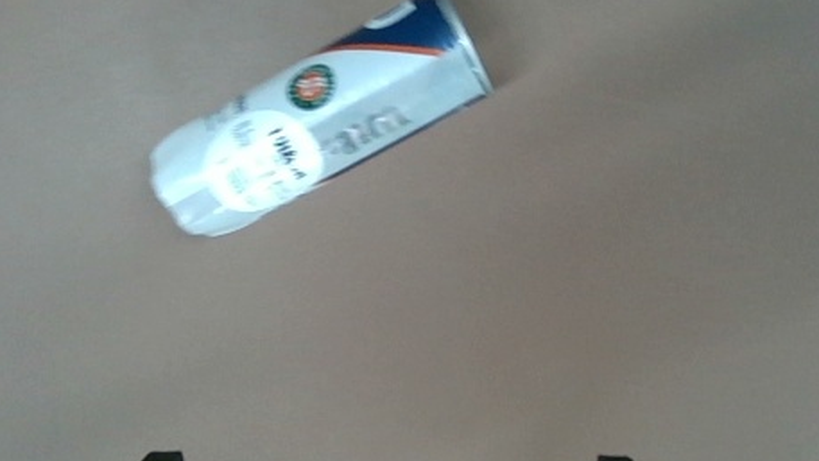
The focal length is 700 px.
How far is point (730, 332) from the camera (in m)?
0.529
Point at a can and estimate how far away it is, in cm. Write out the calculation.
Pixel: (318, 139)
Edges: (162, 203), (469, 35)
Span in the image = √((469 - 162)² + (203 - 35)²) = 350 px
Real span ≈ 21.0 cm
Distance = focal length × real span / span in the image = 700 × 21.0 / 350 = 42.0 cm
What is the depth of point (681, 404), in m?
0.547
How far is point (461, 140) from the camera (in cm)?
48.3
